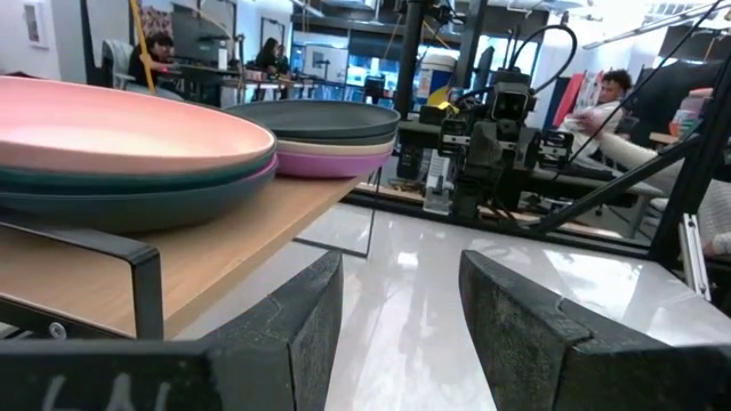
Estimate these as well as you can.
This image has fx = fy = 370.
what's the in-plane offset to the salmon pink plate at (93, 125) from the tool tip's line
23.7 cm left and 1.8 cm up
Q: lateral offset of the purple plate at (298, 164) from the end effector's fingertips.
7.3 cm left
remaining end effector advance to the purple plate at (298, 164)?
22.6 cm
Along the approach vector, what's the offset from the TCP to the salmon pink plate at (93, 125)?
20.8 cm
